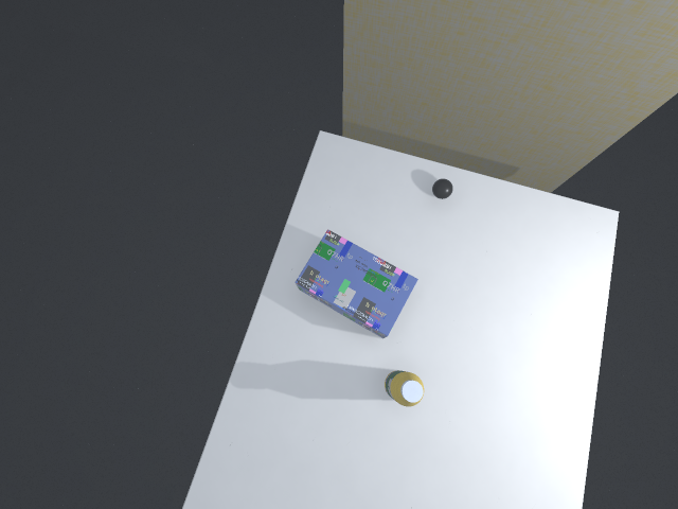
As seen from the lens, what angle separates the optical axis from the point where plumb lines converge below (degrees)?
15
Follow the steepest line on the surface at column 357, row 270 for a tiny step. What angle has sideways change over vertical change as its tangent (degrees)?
90
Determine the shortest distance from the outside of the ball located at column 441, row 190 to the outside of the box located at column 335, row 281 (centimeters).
18
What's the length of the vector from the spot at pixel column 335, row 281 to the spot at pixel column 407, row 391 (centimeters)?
21
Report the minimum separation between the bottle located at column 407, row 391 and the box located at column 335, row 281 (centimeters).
6
